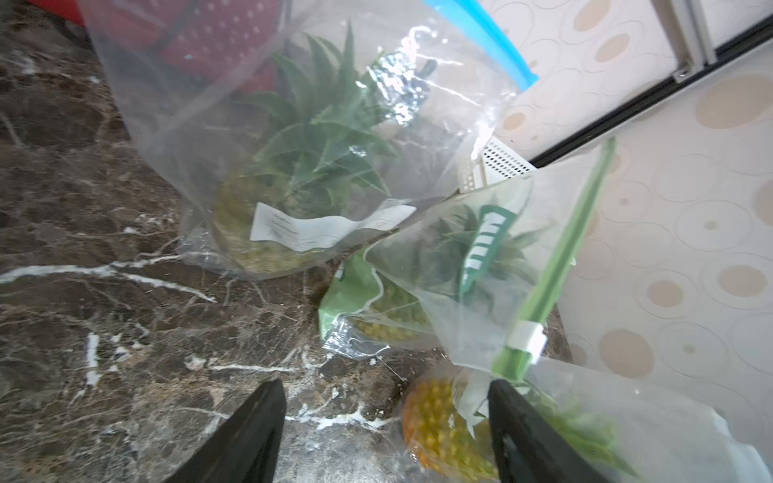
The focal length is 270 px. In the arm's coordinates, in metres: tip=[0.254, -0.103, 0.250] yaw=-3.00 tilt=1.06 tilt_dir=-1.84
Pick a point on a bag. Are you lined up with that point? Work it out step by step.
Bag: at (441, 284)
Where the gripper would land if lowered straight down: (243, 388)
Error right in the image ≈ 0.070 m
Error up in the image ≈ 0.060 m
Image right, in the arm's axes = (cos(yaw), sin(yaw)) = (cos(-3.00), sin(-3.00)) = (-0.990, -0.141)
Image up, in the arm's axes = (-sin(yaw), cos(yaw)) = (0.141, -0.990)
Move = error right × image right + error up × image up = 0.070 × (-0.990, -0.141) + 0.060 × (0.141, -0.990) = (-0.061, -0.069) m
New position = tip + move = (0.254, -0.103) + (-0.061, -0.069) = (0.193, -0.172) m
Distance to move = √((-0.061)² + (-0.069)²) = 0.092 m
Lined up (within 0.02 m)? 0.092 ≥ 0.02, so no
